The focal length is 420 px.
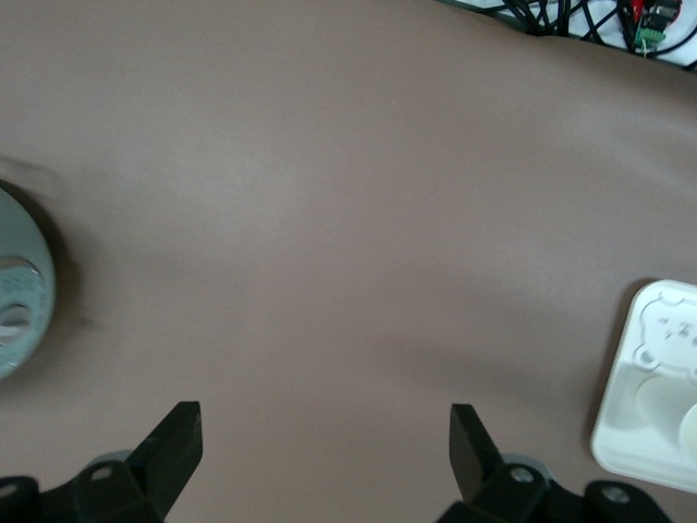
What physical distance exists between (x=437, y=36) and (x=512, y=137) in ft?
0.451

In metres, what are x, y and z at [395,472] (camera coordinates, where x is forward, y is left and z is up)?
(0.487, -0.051, -0.239)

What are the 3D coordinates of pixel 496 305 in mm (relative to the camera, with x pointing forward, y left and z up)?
(472, -161, -44)

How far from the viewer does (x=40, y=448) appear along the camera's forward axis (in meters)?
0.499

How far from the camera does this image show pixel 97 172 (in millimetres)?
477

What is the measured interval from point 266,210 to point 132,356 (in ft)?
0.762

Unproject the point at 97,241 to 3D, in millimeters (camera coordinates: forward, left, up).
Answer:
(482, 293, 29)

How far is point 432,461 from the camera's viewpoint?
19.07 inches

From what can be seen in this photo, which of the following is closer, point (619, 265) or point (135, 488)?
point (135, 488)

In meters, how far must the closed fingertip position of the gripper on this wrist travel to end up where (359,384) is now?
0.326

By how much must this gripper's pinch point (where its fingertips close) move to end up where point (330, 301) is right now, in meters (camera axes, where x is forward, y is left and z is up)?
(0.313, 0.014, 0.023)

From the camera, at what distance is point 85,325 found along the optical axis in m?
0.488

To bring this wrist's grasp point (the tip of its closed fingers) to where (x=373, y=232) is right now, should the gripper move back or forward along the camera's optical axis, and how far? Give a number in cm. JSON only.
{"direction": "forward", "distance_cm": 30.7}

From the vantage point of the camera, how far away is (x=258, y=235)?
0.476 metres

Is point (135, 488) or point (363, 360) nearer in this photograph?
point (135, 488)

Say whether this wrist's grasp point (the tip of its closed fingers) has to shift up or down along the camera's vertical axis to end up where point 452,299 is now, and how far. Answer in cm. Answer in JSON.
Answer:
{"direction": "up", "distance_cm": 2.5}

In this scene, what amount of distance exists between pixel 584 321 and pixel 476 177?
203mm

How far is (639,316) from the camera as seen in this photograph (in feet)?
1.522

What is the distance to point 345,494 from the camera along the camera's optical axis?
0.490 metres

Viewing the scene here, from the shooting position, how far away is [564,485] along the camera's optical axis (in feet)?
1.580

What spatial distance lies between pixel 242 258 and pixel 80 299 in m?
0.198

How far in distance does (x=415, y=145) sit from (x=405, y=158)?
18 mm

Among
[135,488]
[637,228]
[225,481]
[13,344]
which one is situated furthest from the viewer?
[225,481]

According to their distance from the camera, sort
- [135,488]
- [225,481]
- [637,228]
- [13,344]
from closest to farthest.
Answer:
[135,488]
[13,344]
[637,228]
[225,481]

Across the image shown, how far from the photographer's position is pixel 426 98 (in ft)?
1.513

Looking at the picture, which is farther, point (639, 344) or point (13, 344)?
point (639, 344)

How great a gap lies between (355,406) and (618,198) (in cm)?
37.3
